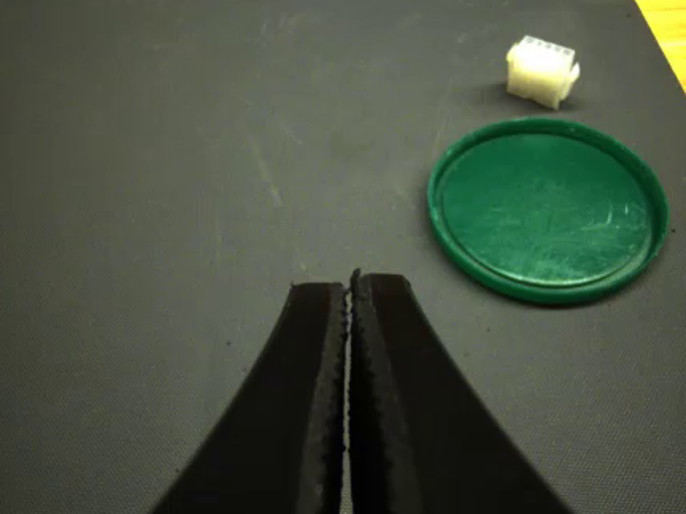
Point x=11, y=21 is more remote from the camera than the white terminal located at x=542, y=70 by 0.081 m.
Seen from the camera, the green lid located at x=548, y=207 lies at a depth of 0.334 m.
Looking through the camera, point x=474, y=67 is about 0.391 m away.
